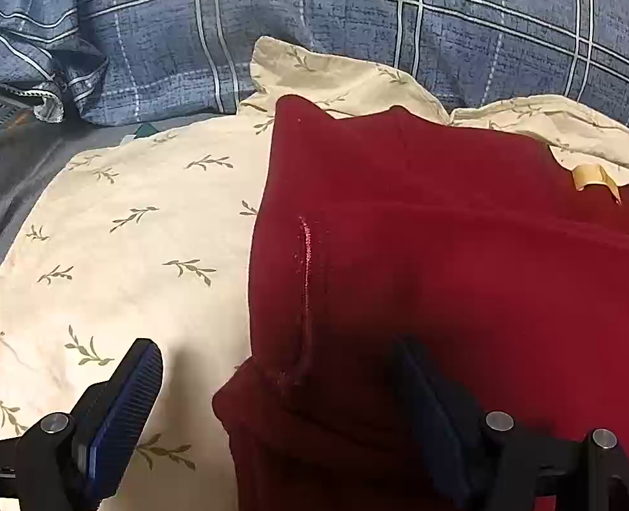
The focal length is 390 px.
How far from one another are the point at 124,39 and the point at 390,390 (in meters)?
0.305

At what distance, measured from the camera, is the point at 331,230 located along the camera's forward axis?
0.140 meters

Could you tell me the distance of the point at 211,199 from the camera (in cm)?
19.5

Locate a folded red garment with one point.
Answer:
(494, 289)

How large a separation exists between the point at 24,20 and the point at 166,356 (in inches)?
11.02

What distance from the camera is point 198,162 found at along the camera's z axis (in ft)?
0.704

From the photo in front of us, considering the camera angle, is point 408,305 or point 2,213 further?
point 2,213

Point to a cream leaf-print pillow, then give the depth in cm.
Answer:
(142, 251), 17.3 cm

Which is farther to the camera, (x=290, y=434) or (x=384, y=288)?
(x=384, y=288)

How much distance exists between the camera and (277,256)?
13.9 cm

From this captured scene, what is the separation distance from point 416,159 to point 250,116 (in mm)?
114

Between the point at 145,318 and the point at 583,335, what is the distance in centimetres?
17.4

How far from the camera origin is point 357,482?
10.4cm

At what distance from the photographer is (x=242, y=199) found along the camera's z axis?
0.644ft

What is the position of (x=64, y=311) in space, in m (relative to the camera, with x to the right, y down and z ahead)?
(-0.111, 0.026, 0.151)

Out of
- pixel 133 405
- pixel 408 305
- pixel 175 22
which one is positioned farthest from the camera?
pixel 175 22

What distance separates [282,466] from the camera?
10.7 centimetres

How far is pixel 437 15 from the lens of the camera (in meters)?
0.238

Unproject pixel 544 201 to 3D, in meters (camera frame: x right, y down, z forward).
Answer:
(0.129, -0.028, 0.193)
